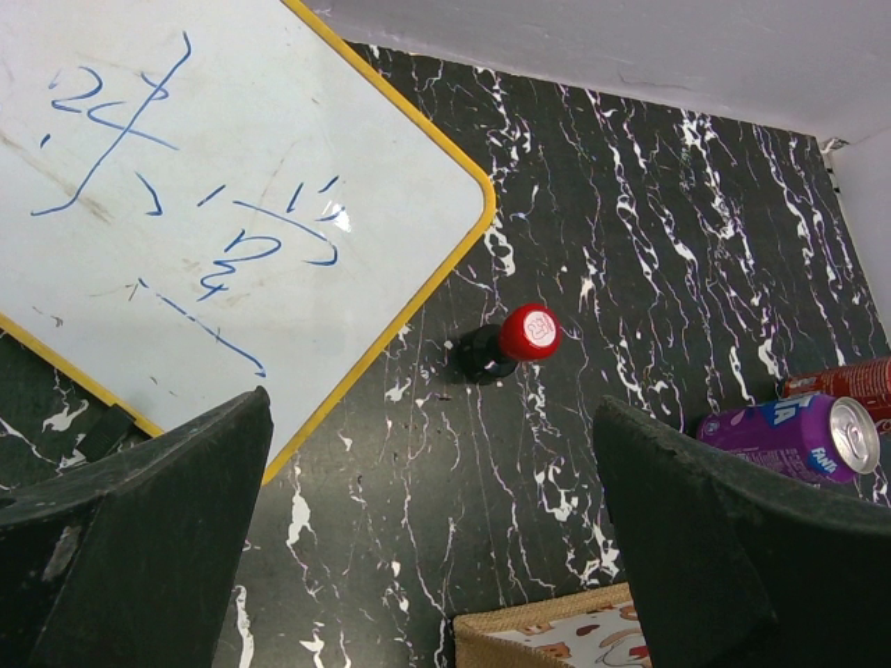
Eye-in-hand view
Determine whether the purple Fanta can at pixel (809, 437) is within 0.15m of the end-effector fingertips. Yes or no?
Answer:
no
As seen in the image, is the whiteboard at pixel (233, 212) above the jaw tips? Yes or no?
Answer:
yes
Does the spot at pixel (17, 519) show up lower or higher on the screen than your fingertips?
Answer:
lower
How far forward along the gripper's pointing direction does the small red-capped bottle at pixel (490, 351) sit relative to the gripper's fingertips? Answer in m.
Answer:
0.151m
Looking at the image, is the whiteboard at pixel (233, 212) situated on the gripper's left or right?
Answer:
left
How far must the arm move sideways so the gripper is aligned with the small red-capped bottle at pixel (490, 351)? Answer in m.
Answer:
0.038m right
